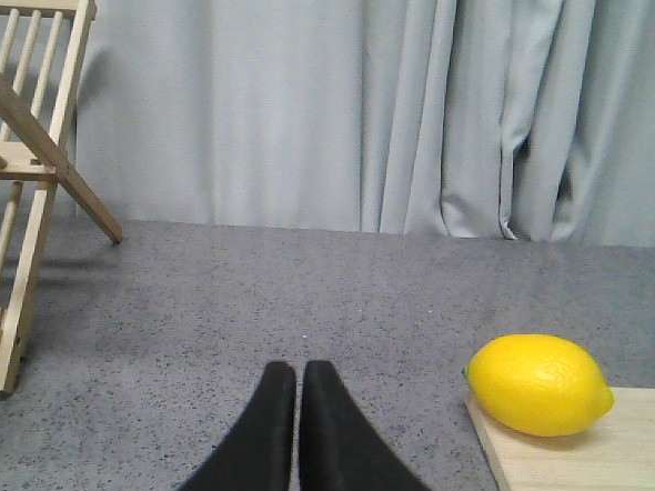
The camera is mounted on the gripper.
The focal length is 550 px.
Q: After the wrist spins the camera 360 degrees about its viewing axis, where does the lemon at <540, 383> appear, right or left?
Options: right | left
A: right
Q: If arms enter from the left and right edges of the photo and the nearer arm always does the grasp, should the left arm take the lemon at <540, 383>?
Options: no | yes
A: no
